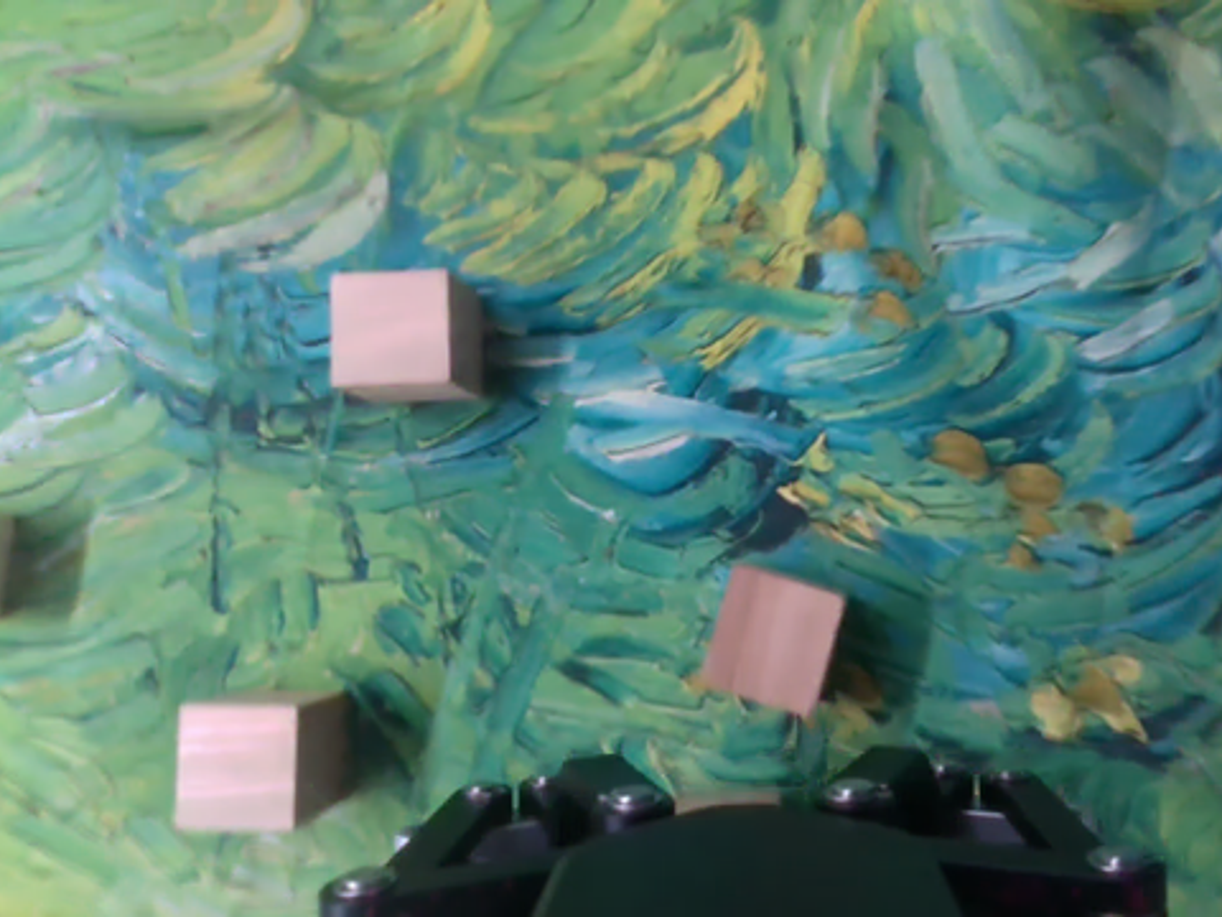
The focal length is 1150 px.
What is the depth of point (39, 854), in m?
0.311
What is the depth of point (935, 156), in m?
0.312
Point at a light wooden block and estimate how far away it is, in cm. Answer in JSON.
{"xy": [782, 612], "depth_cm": 27.7}
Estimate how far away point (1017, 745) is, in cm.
29.8
